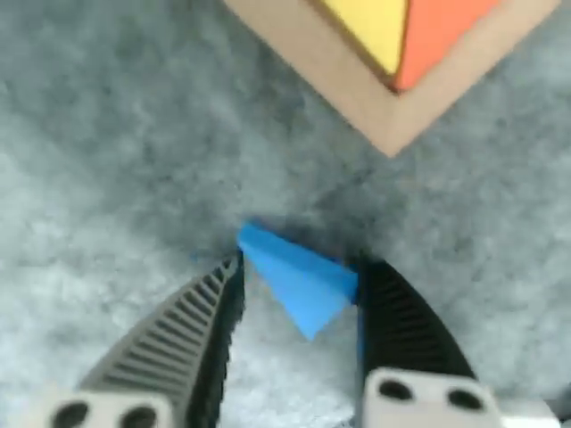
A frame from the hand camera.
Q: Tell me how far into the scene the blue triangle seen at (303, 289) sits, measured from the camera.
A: From the viewpoint of this photo, the blue triangle seen at (303, 289) is 11.3 centimetres away.
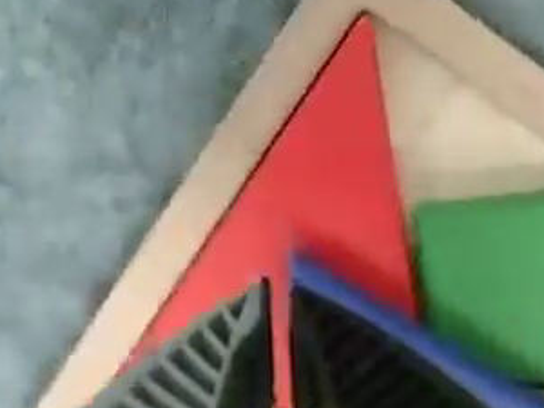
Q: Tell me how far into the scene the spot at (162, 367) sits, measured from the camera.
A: From the viewpoint of this photo, the spot at (162, 367) is 10.6 centimetres away.
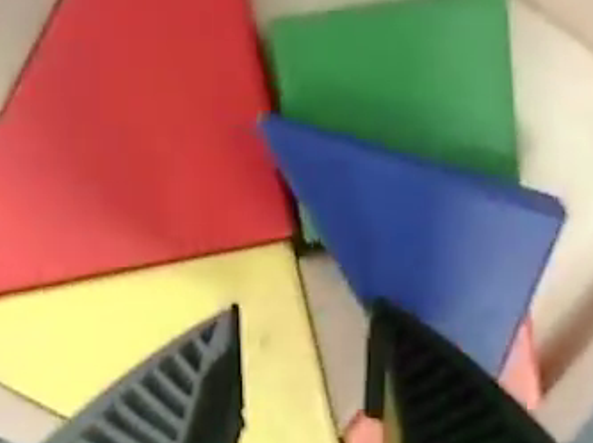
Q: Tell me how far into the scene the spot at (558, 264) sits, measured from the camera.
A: From the viewpoint of this photo, the spot at (558, 264) is 13.8 centimetres away.
